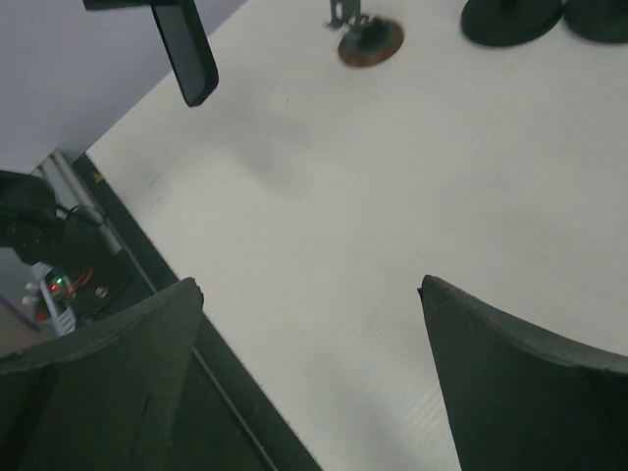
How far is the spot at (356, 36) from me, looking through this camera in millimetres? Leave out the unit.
532
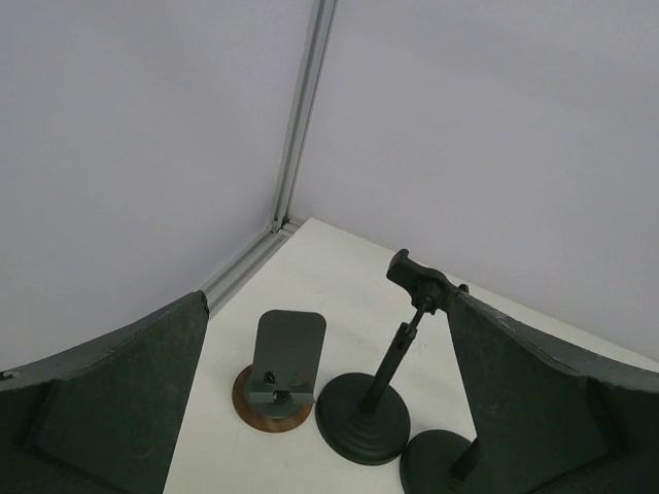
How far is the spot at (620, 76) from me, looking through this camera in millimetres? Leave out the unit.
551
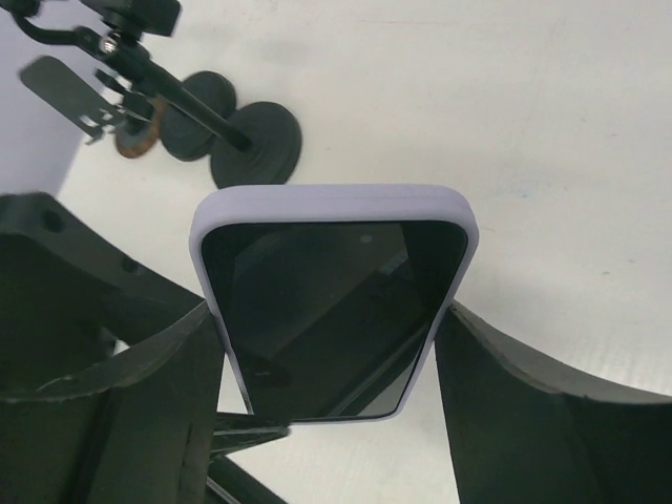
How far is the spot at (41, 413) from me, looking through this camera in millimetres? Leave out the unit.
52
